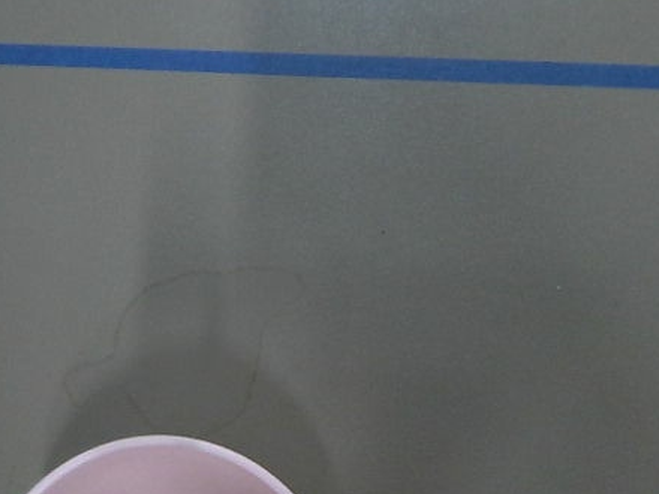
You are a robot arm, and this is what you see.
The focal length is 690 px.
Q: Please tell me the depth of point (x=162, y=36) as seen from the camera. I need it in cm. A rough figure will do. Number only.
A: 30
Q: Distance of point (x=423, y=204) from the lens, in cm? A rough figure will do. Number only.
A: 29
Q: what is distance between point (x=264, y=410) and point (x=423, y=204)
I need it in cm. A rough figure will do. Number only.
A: 11
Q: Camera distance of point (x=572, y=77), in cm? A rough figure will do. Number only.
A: 29
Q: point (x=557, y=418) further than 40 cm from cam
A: no
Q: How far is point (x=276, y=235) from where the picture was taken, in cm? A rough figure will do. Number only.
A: 29
